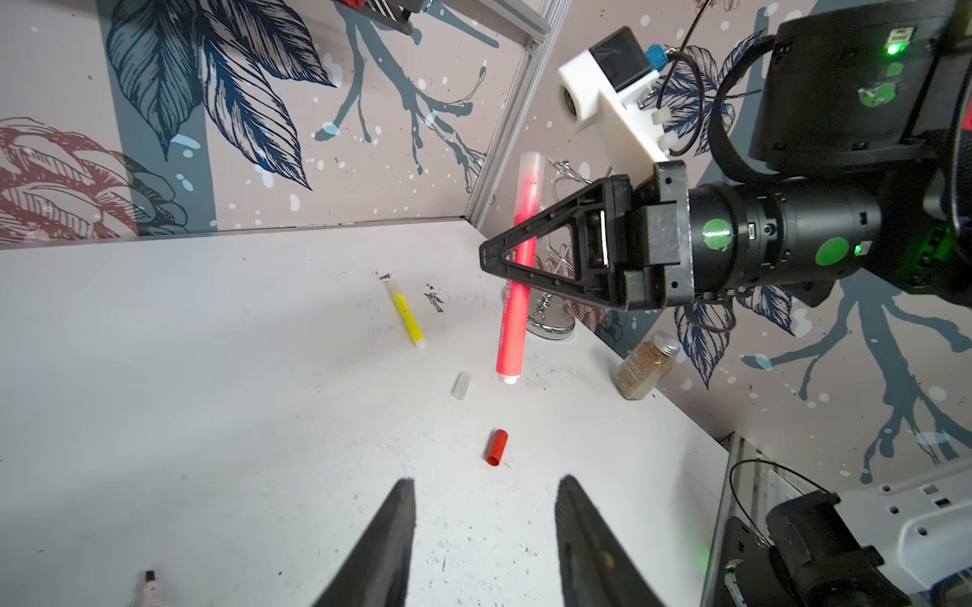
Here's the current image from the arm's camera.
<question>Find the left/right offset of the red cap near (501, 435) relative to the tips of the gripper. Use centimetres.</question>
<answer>2.1 to the right</answer>
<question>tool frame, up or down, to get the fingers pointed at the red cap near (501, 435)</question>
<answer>down</answer>
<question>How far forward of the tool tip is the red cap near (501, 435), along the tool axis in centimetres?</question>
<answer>23.3</answer>
